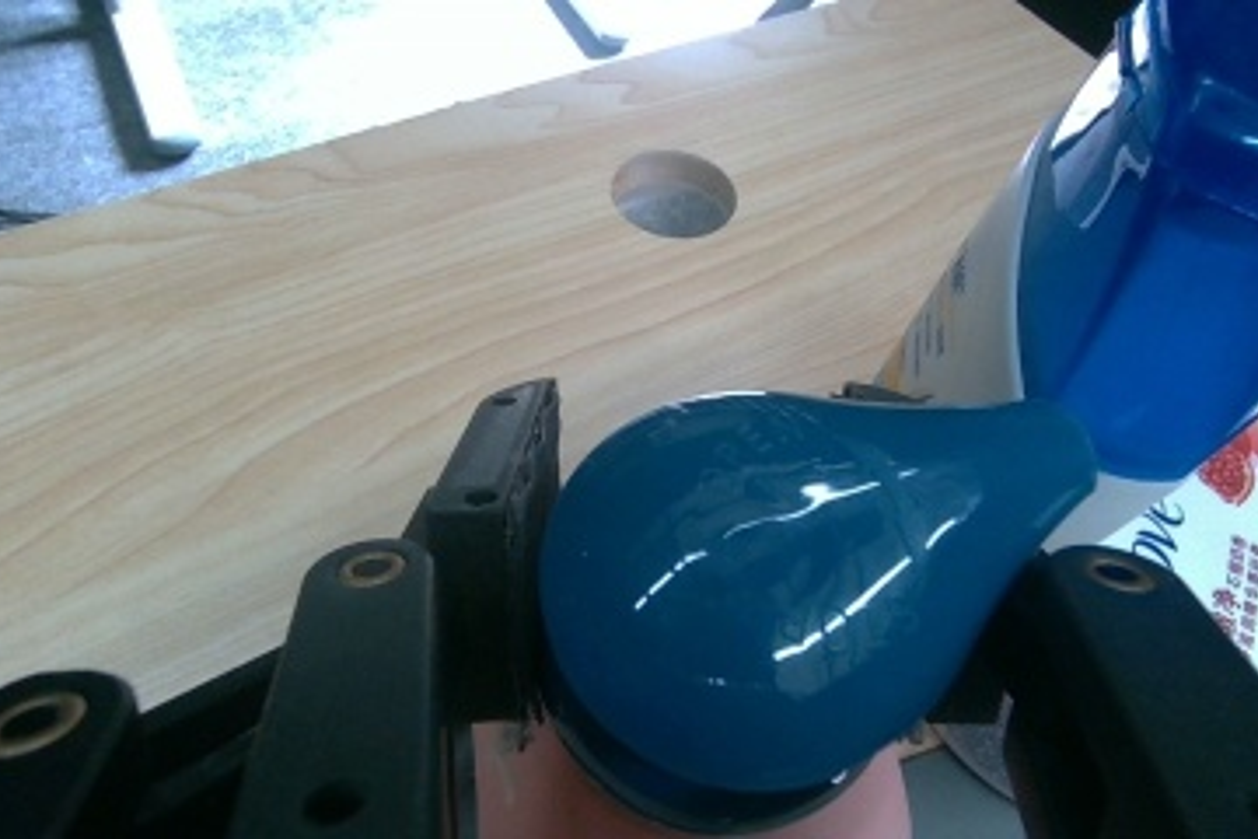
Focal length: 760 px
> In the real world, how wide is the glossy blue teardrop cap seen at x=794, y=536, in inches? Round it.
2in wide.
